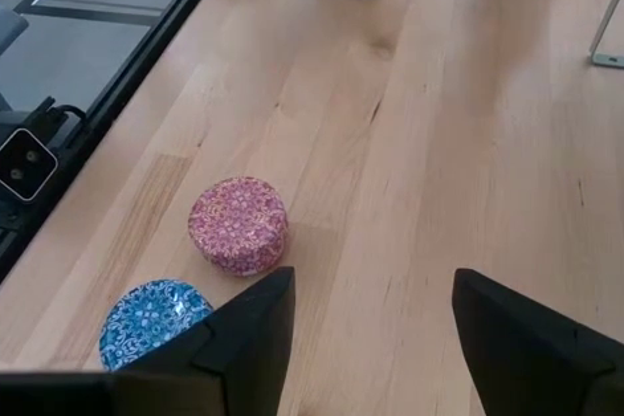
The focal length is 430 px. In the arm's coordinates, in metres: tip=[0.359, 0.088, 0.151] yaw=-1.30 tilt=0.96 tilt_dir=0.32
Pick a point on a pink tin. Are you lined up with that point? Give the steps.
Pink tin: at (239, 225)
Where the gripper would land if lowered straight down: (379, 406)
Offset right in the image ~ -0.082 m
Offset up in the image ~ 0.100 m
Image right, in the arm's axes = (cos(yaw), sin(yaw)) = (cos(-1.30), sin(-1.30)) = (0.267, -0.964)
Image up, in the arm's axes = (-sin(yaw), cos(yaw)) = (0.964, 0.267)
Move = offset right * image right + offset up * image up = -0.082 * (0.267, -0.964) + 0.100 * (0.964, 0.267) = (0.075, 0.106) m
New position = tip + move = (0.359, 0.088) + (0.075, 0.106) = (0.434, 0.194) m
Length of the move = sqrt(0.075**2 + 0.106**2) = 0.130 m
Lined up (within 0.02 m)? 0.130 >= 0.02, so no
